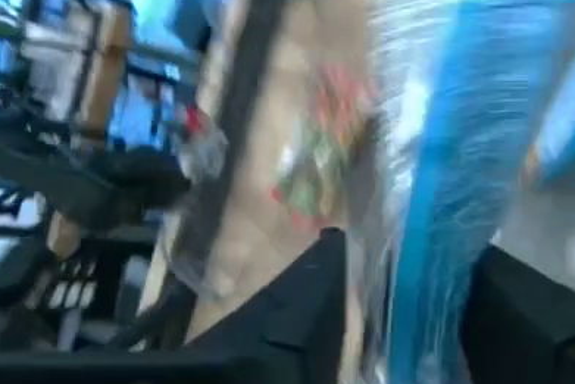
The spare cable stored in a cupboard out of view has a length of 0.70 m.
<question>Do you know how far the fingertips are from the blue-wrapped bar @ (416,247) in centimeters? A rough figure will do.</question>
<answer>2 cm</answer>
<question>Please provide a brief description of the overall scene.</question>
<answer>The view shows dark gripper fingers near a long blue object covered in clear, shiny plastic. Beside it, a packet with red and green colouring lies on a tan surface. Dark equipment and assorted clutter fill the left side of the view.</answer>
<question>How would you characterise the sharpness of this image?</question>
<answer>Noticeably blurred</answer>
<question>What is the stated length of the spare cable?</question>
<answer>0.70 m</answer>
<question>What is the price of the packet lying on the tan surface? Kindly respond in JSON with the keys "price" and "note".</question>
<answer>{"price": null, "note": "The price cannot be determined from the photo."}</answer>
